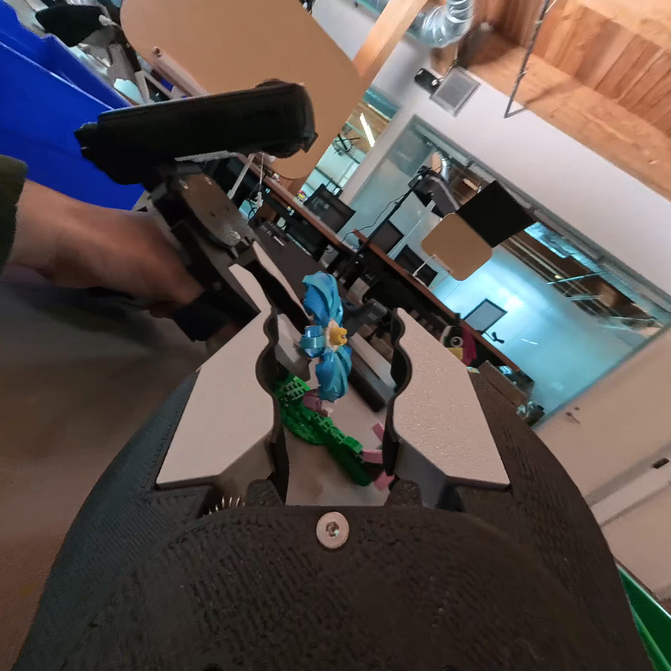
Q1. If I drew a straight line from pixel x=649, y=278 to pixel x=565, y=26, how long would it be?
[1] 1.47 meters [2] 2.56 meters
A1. 2

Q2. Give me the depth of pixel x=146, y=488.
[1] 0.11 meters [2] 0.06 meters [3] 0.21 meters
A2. 2

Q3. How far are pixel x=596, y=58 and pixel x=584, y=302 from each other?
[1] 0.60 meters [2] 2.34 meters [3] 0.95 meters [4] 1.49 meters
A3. 2

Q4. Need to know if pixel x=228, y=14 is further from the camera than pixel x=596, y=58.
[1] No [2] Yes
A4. 1

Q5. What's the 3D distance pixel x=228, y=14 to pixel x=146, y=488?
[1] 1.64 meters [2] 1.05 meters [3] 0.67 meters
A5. 3

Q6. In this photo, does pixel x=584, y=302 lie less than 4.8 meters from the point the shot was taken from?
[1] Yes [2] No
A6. 1

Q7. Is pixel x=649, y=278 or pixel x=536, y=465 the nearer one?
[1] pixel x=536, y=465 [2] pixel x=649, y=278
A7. 1

